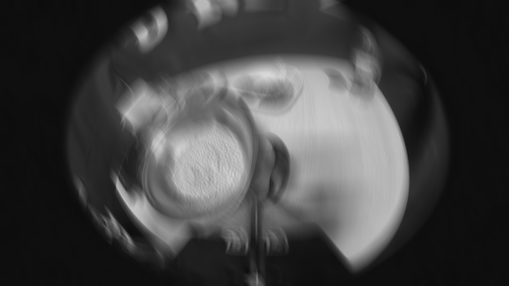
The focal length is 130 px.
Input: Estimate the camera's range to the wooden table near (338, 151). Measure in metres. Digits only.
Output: 0.181
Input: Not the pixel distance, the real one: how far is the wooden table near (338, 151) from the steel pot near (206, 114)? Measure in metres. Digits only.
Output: 0.266
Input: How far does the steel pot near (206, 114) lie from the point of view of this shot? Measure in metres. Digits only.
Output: 0.252
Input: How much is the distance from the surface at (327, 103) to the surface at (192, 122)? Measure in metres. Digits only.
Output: 0.309
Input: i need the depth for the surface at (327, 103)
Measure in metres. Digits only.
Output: 0.230
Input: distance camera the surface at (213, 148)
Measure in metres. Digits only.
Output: 0.235
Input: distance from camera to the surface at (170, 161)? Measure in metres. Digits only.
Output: 0.248
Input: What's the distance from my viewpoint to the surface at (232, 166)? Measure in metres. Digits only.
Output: 0.208
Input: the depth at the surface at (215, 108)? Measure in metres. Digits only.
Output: 0.236
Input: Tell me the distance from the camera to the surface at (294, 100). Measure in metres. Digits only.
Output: 0.260
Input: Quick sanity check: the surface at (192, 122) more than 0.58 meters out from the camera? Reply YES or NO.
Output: NO
